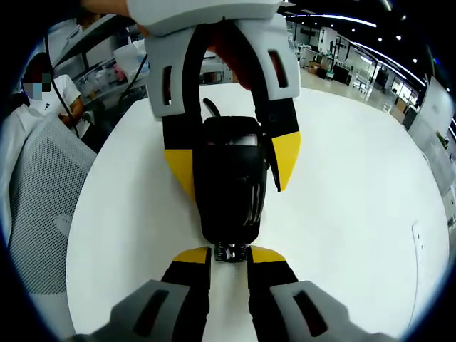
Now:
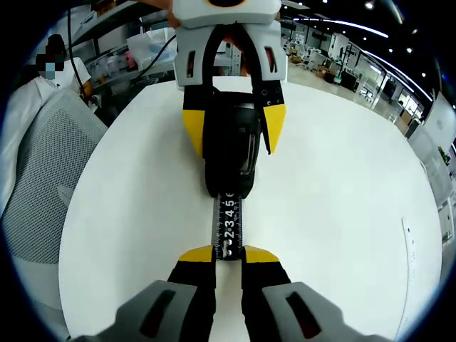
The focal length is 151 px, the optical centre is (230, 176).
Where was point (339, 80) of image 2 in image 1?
[332, 75]
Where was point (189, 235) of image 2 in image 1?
hidden
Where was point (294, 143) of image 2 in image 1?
[301, 159]
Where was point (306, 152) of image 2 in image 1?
[315, 168]
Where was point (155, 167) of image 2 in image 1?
[150, 202]
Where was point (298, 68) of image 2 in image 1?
hidden
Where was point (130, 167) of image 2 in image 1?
[123, 202]
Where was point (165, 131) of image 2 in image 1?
[157, 156]
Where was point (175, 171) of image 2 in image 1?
[172, 206]
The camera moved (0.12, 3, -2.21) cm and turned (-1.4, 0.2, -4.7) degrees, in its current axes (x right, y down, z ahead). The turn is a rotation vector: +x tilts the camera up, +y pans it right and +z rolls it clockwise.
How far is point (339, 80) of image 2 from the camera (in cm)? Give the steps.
Same point in image 1: (332, 75)
Lens distortion: too large to triangulate
Depth by eye: about 278.0 cm
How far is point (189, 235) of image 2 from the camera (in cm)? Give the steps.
Same point in image 1: hidden, so can't triangulate
Depth by eye: about 13.3 cm
